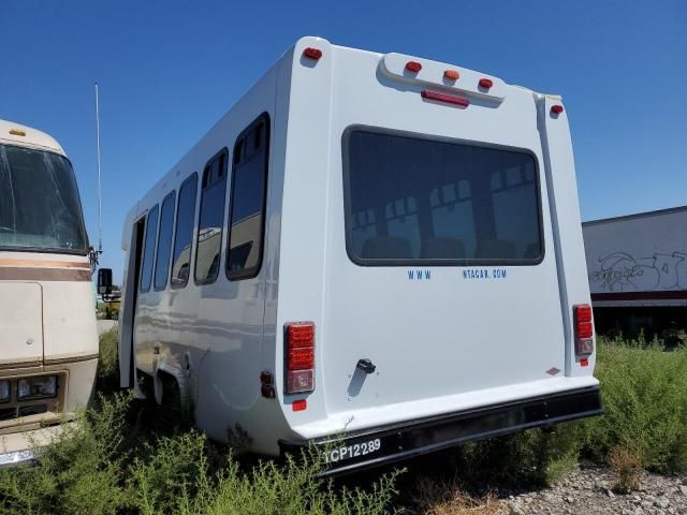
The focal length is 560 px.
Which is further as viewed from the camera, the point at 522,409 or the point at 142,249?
the point at 142,249

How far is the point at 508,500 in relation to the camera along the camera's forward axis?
4.07 metres

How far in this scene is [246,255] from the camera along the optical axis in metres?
3.49

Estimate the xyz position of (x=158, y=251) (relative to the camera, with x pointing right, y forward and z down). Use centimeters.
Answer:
(-196, 591, -6)

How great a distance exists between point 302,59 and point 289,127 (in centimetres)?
40

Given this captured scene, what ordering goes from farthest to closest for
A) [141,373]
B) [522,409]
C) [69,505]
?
[141,373] > [522,409] > [69,505]

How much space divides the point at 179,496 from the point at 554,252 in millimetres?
3002

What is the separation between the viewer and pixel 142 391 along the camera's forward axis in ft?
20.0

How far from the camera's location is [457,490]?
3.89 m

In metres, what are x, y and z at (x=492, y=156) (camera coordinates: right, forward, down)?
(1.06, 3.97, -0.72)

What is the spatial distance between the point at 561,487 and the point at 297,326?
2.70 meters

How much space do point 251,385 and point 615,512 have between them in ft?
8.80

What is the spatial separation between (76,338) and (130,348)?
3.39 metres

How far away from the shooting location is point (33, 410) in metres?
3.86

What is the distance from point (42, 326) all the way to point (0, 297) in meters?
0.32

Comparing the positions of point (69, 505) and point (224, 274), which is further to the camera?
point (224, 274)

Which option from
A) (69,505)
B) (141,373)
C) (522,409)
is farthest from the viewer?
(141,373)

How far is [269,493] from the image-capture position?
8.77 feet

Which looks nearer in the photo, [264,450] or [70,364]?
[264,450]

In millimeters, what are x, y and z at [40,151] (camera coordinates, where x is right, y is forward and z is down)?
(-2378, 4375, -829)

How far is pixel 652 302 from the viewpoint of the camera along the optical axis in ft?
42.6

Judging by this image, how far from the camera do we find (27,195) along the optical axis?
4.17 m

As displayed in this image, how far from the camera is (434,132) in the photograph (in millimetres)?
3697
